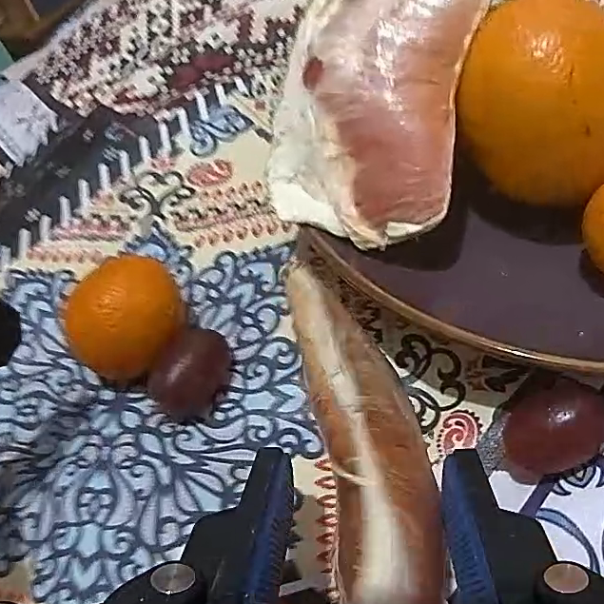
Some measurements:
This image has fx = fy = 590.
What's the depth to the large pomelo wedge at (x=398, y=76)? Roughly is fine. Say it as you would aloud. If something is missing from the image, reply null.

fifteen centimetres

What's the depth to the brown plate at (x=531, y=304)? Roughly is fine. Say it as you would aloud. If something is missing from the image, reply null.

fifteen centimetres

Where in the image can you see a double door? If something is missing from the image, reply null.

null

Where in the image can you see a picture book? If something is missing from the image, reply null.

null

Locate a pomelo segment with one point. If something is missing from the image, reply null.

(x=374, y=505)

